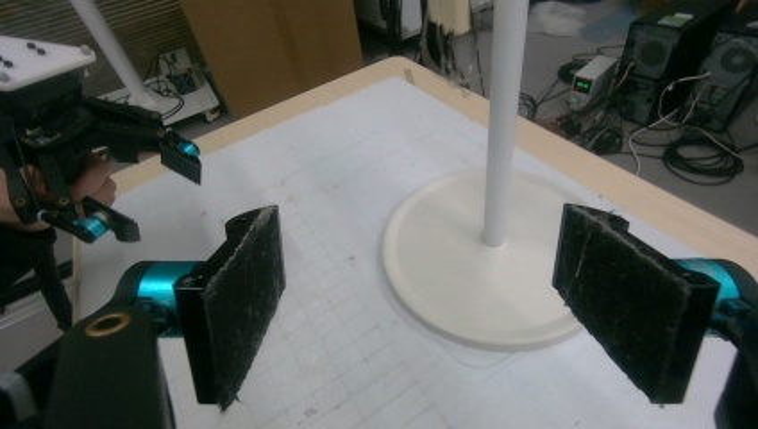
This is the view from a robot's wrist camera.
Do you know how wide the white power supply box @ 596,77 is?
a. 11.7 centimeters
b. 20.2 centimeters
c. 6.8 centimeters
a
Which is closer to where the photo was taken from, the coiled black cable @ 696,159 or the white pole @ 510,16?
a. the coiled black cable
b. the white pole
b
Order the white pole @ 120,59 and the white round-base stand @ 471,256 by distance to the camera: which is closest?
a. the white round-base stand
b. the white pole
a
